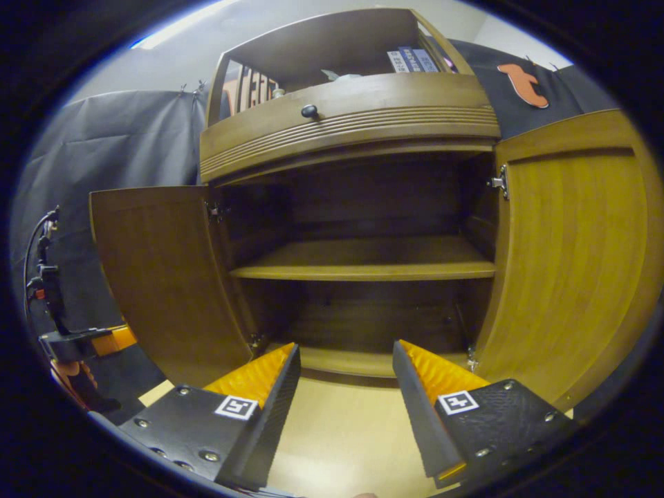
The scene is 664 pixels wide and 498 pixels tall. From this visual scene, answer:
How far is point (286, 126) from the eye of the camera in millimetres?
329

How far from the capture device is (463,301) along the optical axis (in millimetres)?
542

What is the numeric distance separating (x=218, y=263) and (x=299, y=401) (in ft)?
1.467

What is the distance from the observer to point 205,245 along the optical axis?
15.82 inches

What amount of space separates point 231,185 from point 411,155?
1.256 feet

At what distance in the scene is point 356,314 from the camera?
2.420ft

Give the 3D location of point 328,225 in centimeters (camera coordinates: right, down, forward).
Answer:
(-1.0, -8.7, 70.5)

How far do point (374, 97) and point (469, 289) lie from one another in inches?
20.86

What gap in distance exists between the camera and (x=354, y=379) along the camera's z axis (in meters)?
0.522

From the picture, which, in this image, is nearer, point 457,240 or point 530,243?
point 530,243

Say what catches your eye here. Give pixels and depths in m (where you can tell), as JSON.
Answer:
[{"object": "pale wooden table", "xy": [342, 436]}, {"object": "brown wooden double-door shoe cabinet", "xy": [348, 125], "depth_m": 0.298}]

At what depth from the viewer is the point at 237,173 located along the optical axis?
39.1cm

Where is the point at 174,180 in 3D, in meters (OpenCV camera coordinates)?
(-0.705, -0.351, 0.766)

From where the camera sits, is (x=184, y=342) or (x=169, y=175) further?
(x=169, y=175)

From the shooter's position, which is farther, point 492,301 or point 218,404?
point 492,301

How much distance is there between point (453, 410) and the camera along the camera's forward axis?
52mm

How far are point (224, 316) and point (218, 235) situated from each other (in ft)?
0.669

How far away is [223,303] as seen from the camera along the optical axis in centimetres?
44.1
